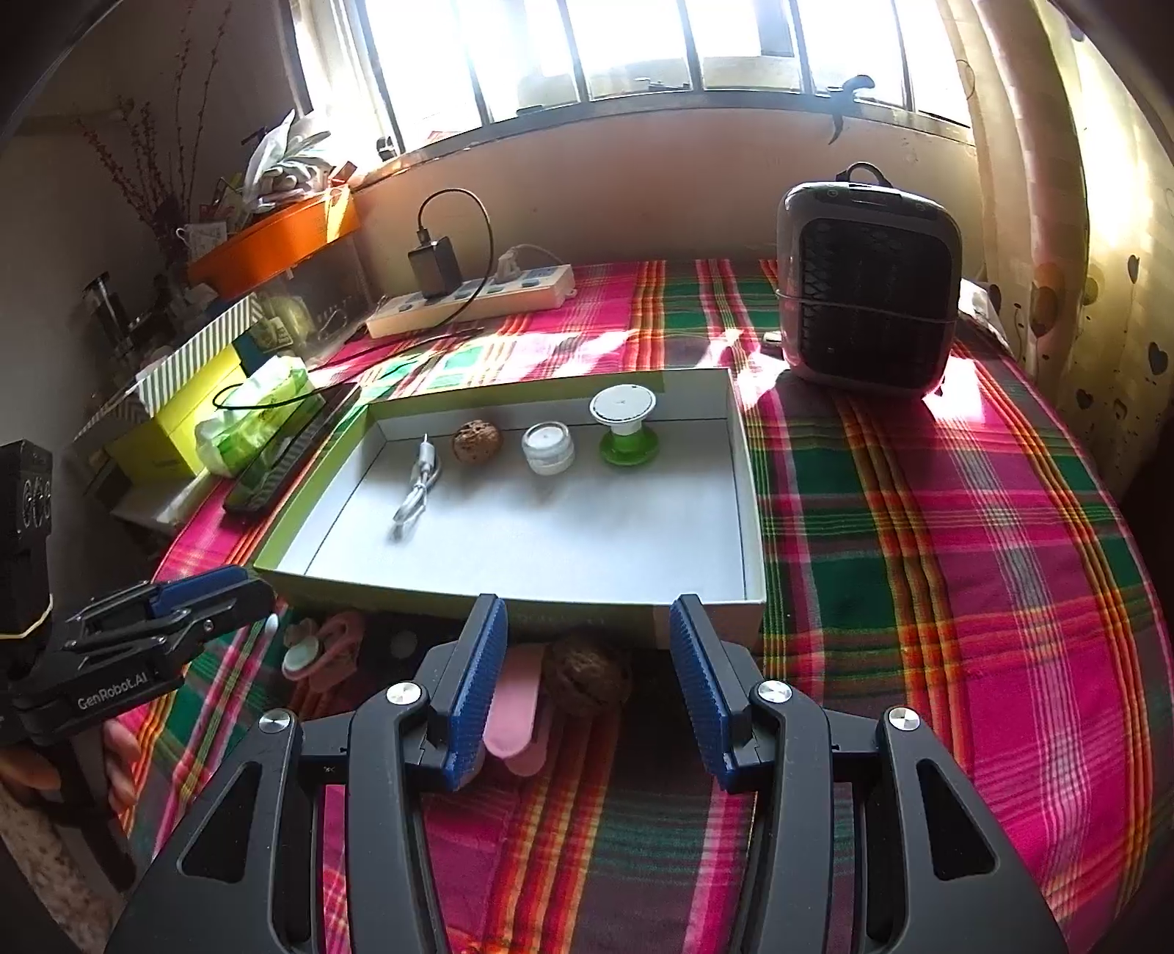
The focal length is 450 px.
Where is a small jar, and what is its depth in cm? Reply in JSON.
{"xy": [548, 445], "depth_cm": 23.7}
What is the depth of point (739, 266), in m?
0.446
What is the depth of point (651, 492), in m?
0.223
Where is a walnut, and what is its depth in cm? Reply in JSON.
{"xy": [478, 439], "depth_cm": 24.8}
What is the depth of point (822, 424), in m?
0.238
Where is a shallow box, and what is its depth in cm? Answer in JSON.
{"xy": [596, 544], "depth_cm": 20.8}
